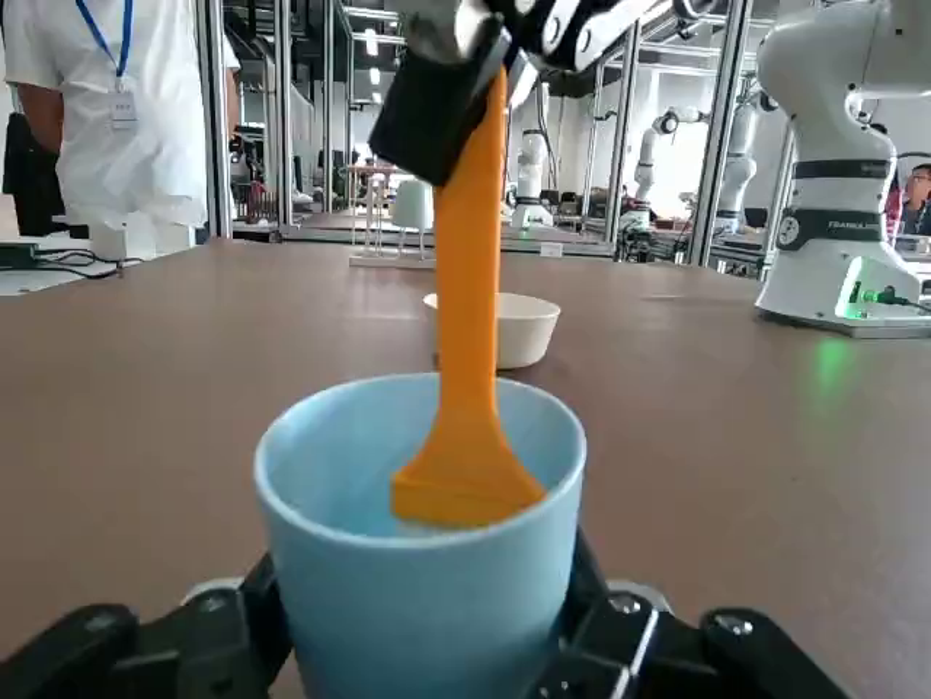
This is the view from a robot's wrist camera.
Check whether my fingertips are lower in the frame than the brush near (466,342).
yep
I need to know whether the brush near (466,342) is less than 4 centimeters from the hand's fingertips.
nope
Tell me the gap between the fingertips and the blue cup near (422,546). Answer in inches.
2.7 inches
